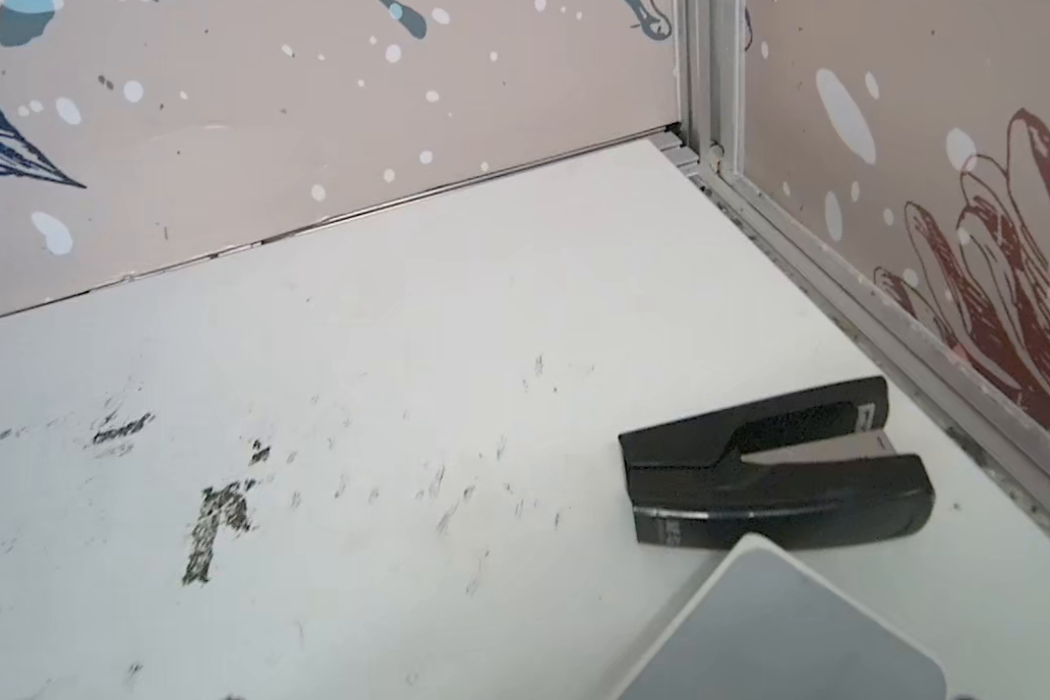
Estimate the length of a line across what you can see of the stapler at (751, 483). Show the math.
Physical size ≈ 9.2 cm
Edges: (632, 508), (898, 453)
Size in the image = √((898 - 632)² + (508 - 453)²) = 272 px
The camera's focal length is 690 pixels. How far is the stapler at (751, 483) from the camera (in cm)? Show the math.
Distance = focal length × physical size / size in the image = 690 × 9.2 / 272 = 23.3 cm
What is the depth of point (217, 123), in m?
0.445
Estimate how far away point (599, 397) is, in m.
0.307
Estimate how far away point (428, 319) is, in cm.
36.5
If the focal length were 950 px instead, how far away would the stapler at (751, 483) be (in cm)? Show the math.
Distance = focal length × physical size / size in the image = 950 × 9.2 / 272 = 32.1 cm
